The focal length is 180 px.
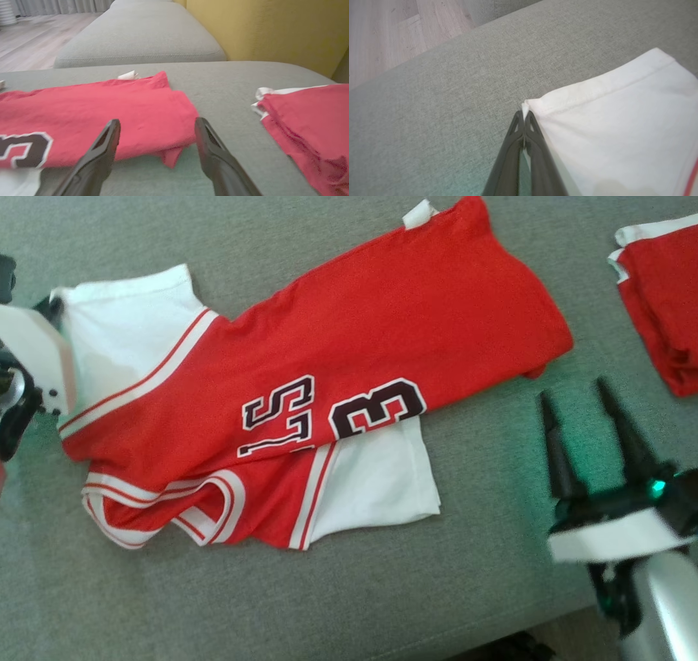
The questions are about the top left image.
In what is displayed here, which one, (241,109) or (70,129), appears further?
(241,109)

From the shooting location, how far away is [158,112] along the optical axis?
0.621 ft

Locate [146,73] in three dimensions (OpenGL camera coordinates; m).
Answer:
(-0.052, 0.046, -0.341)

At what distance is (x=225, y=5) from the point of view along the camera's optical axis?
0.66 metres

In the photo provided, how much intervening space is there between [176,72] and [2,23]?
337.4cm

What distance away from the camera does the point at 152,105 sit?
19.9 centimetres

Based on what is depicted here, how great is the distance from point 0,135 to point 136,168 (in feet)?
0.43

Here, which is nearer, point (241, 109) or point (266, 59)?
point (241, 109)

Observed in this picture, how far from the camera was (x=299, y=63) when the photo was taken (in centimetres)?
54.7

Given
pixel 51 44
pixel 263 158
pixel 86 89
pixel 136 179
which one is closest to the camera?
pixel 136 179

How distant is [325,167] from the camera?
0.16m

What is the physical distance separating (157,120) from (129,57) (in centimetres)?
39.5

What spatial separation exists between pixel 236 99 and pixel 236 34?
1.243ft

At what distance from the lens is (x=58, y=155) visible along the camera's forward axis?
0.14m

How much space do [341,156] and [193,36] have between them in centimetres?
55.0

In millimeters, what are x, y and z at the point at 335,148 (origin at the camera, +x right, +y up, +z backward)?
(137, -44, -165)

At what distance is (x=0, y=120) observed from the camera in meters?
0.17

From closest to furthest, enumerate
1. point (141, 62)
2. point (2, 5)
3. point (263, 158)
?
point (263, 158), point (141, 62), point (2, 5)

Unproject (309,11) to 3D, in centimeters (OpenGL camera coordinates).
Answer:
(32.0, 20.7, -47.4)

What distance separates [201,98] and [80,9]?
371.1 centimetres

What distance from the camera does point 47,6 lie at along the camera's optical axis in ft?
10.05

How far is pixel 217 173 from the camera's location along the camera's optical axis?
0.246ft

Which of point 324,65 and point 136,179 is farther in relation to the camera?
point 324,65
